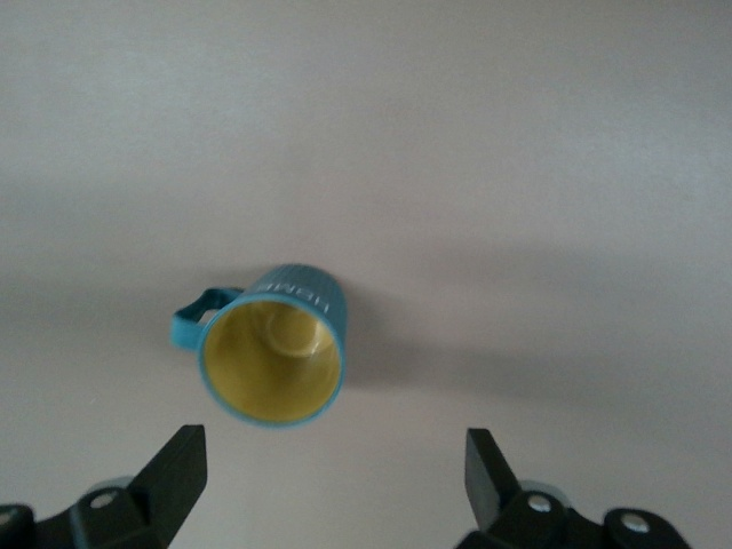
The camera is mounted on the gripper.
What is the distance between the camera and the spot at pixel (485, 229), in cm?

31.9 cm from the camera.

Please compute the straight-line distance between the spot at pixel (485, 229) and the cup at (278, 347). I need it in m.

Straight line: 0.180 m.

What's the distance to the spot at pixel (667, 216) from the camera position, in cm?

31.4 cm.

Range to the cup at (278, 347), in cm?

The depth is 34.3 cm.

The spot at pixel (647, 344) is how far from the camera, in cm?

33.8 cm or so.

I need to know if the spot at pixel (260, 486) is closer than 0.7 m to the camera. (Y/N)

Y

